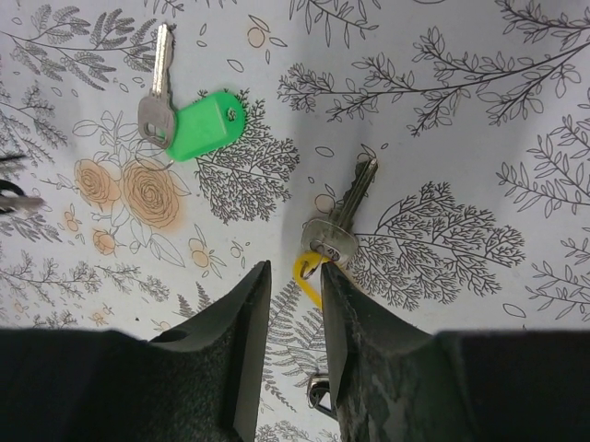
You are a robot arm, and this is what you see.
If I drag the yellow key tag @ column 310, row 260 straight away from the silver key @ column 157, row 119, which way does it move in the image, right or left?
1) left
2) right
2
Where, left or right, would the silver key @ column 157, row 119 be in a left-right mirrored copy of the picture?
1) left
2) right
2
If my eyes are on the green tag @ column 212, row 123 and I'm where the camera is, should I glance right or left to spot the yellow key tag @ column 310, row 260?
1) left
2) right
2
